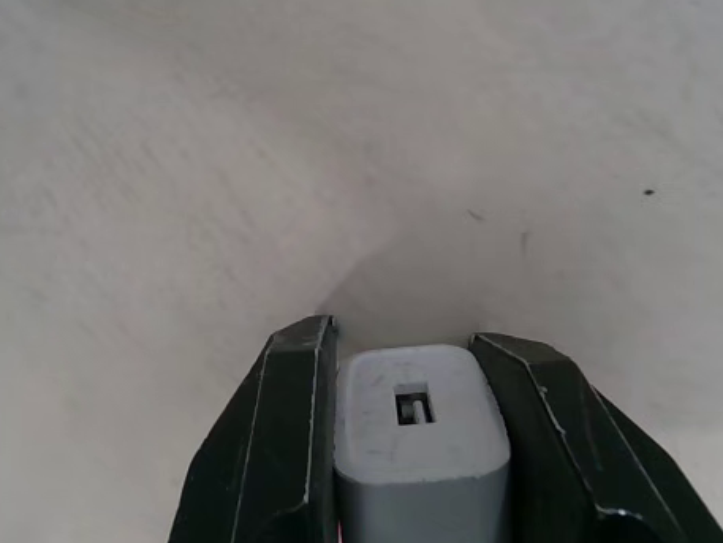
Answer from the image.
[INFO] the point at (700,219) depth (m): 0.097
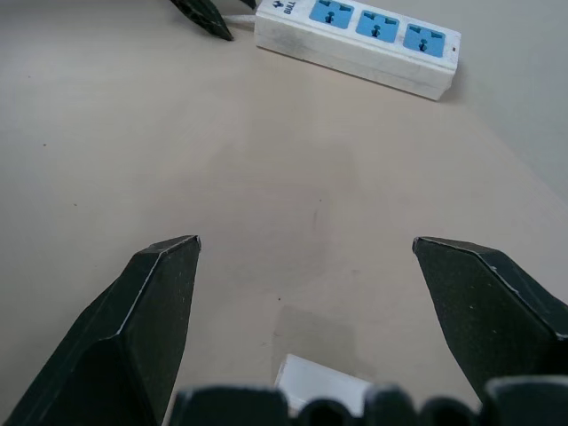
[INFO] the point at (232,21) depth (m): 0.333
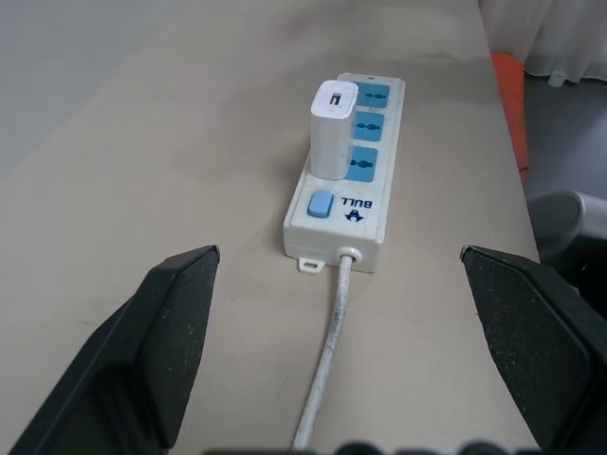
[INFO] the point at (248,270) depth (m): 0.231
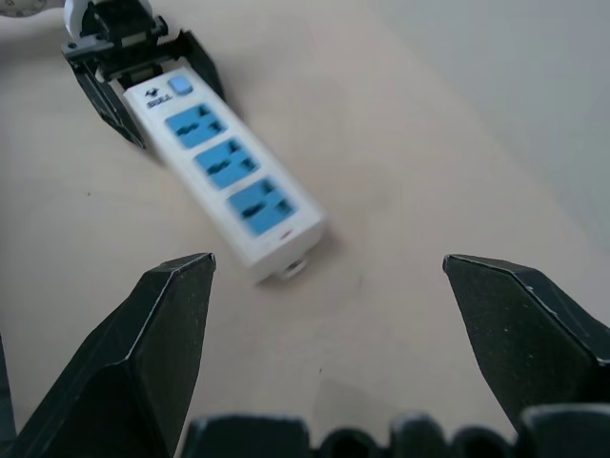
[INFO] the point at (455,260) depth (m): 0.098
